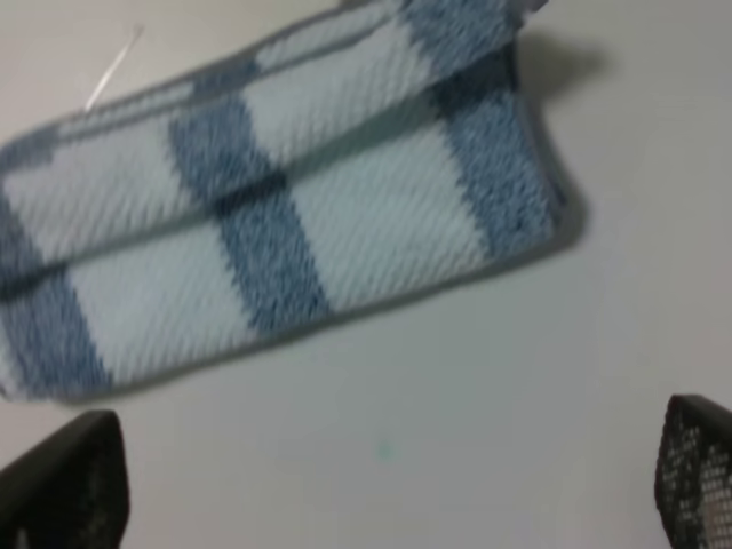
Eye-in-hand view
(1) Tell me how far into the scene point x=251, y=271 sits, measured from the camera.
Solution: 0.383 m
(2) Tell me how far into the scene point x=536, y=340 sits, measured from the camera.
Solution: 0.398 m
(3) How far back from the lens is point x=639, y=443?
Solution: 0.392 m
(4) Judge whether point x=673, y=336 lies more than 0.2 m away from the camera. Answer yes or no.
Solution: yes
